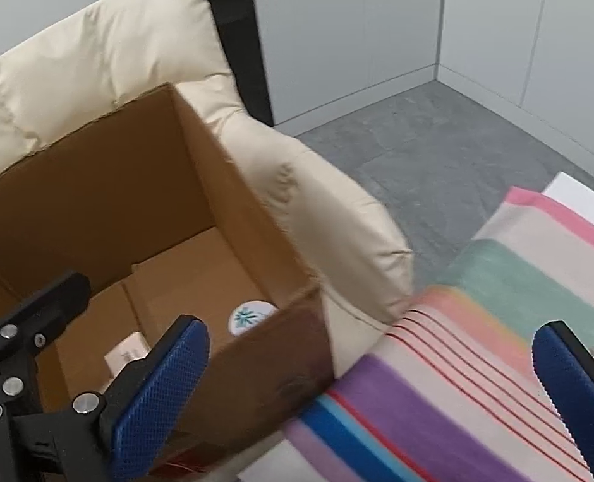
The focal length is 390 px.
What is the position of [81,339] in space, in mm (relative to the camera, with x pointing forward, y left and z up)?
(431, 278, -127)

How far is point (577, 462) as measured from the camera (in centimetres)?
23.3

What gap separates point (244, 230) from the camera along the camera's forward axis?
0.35 metres

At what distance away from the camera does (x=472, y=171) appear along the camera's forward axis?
1.10 meters

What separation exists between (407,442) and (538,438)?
0.12 m

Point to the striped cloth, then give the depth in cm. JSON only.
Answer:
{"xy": [493, 443], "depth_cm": 26.8}

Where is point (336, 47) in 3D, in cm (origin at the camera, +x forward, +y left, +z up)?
(114.6, -11.0, 62.4)

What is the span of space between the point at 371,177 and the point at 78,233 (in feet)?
2.98

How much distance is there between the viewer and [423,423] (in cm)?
29.4

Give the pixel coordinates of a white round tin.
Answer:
(248, 317)

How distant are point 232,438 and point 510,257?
335mm

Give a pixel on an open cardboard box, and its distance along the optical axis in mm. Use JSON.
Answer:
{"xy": [76, 204], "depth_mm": 374}

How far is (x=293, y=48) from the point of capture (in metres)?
1.08

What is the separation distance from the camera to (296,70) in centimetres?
114.3

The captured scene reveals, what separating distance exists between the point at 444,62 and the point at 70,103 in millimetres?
1385

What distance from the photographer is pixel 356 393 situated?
1.055 ft

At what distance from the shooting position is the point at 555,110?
39.85 inches

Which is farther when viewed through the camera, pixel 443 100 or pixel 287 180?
pixel 443 100

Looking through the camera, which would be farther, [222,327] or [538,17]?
[538,17]

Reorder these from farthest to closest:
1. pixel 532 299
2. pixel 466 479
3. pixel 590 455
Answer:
1. pixel 532 299
2. pixel 466 479
3. pixel 590 455

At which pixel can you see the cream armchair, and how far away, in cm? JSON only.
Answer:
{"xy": [114, 52], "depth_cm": 47.2}
